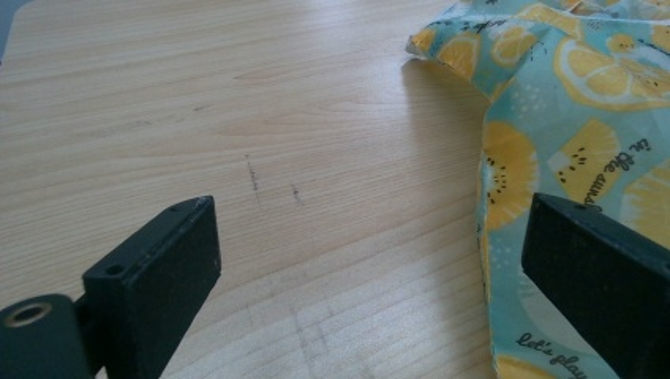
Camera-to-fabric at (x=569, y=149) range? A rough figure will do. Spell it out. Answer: Thirteen centimetres
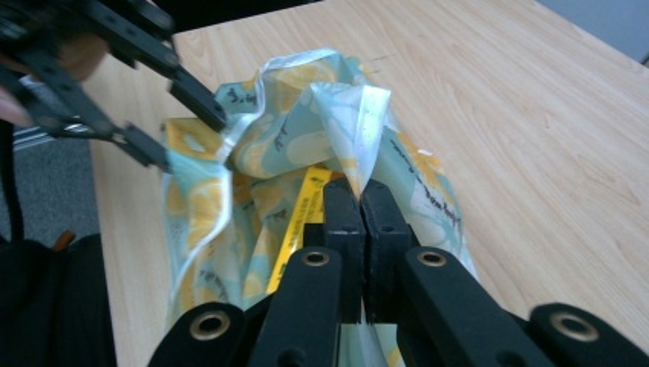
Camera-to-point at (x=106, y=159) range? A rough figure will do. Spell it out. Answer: Twenty-nine centimetres
